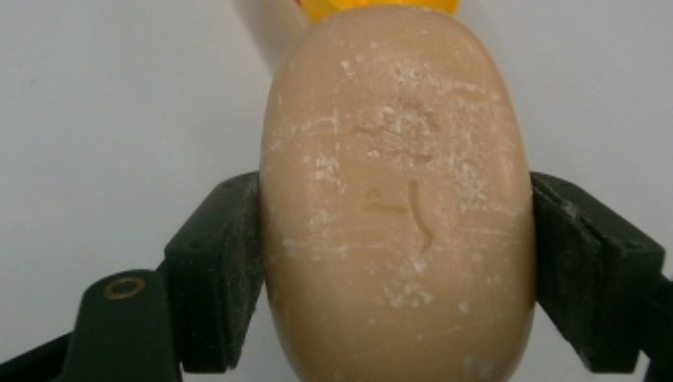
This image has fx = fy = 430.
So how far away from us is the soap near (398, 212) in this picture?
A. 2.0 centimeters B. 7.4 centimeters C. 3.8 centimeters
B. 7.4 centimeters
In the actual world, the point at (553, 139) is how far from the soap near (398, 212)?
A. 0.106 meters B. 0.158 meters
B. 0.158 meters
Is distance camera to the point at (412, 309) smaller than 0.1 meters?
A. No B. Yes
B. Yes
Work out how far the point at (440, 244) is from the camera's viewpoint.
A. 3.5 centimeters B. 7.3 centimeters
B. 7.3 centimeters
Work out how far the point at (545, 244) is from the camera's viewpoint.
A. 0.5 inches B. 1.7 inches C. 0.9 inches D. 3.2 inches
D. 3.2 inches
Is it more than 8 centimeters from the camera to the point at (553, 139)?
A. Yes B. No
A. Yes
